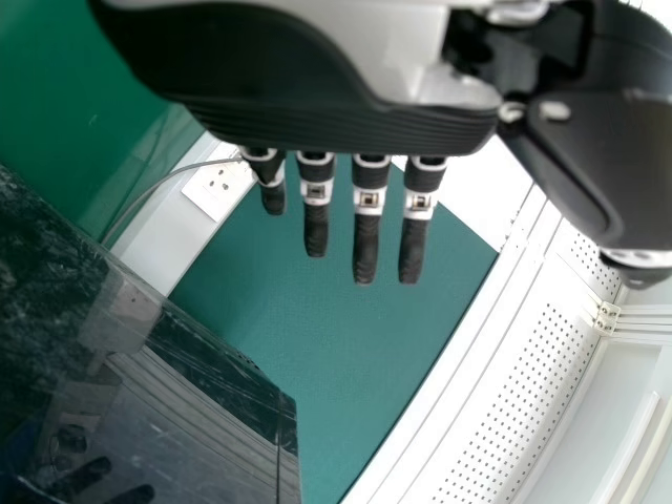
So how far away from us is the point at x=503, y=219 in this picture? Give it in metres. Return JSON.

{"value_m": 0.697}

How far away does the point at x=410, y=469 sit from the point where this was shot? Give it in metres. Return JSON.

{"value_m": 0.595}

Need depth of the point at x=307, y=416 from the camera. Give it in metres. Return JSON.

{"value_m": 0.579}

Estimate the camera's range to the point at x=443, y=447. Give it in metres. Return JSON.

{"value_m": 0.609}

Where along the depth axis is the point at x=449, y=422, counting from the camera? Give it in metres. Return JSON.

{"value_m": 0.620}

